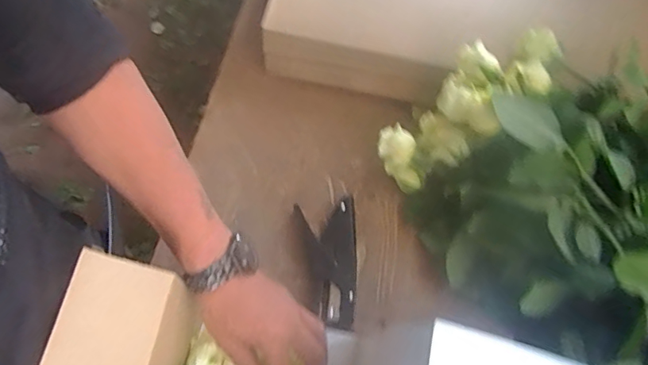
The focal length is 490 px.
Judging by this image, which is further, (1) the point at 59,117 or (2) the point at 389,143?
(2) the point at 389,143

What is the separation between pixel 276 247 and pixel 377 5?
0.367 meters

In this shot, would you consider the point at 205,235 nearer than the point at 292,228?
Yes

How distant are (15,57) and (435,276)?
0.453 metres

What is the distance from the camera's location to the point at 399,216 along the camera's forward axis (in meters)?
0.607

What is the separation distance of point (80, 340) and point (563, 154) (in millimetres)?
467

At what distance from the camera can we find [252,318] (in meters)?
0.446

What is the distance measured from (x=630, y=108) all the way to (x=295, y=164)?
0.412 m

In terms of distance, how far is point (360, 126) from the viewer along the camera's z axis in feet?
2.186

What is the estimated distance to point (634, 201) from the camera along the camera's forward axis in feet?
1.697

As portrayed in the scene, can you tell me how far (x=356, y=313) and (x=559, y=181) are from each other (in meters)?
0.259

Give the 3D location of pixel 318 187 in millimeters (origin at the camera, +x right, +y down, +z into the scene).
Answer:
(-7, 7, 629)

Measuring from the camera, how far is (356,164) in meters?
0.645

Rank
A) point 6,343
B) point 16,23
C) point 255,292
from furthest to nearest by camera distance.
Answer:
point 255,292
point 16,23
point 6,343

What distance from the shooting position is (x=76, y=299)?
0.364 m

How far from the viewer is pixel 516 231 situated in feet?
1.682

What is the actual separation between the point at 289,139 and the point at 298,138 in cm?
1.3

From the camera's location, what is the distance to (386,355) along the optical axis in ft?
1.705

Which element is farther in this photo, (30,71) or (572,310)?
(572,310)

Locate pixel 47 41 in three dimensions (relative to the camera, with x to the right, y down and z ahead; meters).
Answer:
(-0.193, -0.098, 0.342)

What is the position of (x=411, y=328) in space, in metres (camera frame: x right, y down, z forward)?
(0.096, 0.160, 0.536)

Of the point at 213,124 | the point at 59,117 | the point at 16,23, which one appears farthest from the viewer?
the point at 213,124

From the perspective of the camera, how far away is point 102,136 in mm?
400
